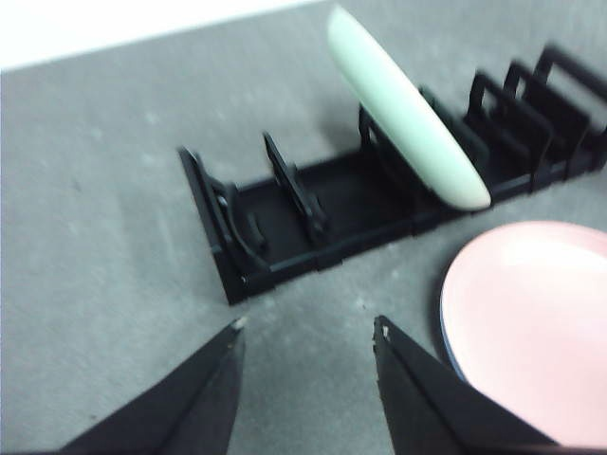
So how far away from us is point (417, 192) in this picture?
Roughly 13.9 in from the viewpoint.
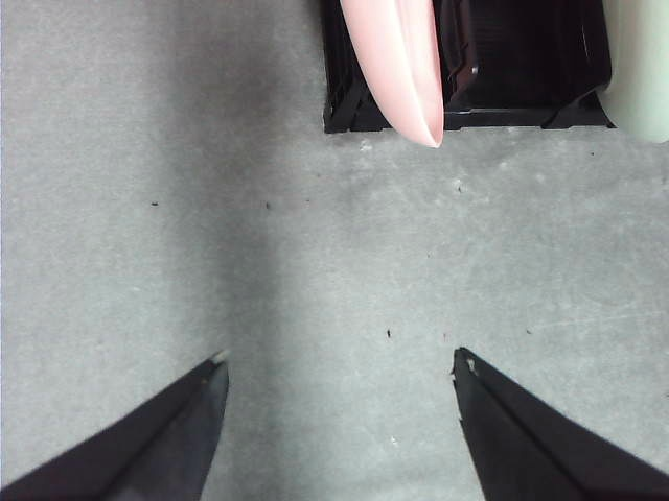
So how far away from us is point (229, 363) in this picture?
Roughly 12.3 in from the viewpoint.
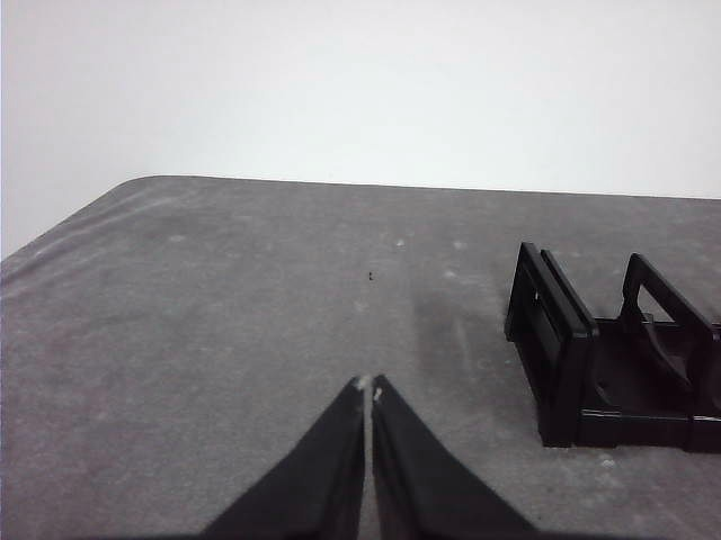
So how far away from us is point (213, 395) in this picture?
Roughly 12.9 in from the viewpoint.
